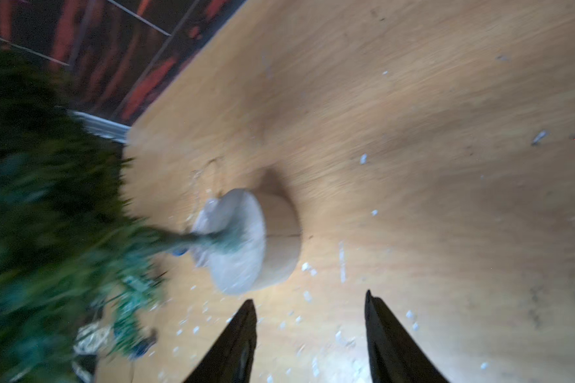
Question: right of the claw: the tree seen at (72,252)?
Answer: no

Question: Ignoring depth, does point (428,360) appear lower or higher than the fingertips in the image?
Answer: lower

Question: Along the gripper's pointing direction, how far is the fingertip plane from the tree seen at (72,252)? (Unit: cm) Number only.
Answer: 1.5

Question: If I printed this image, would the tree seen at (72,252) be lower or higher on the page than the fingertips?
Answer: higher

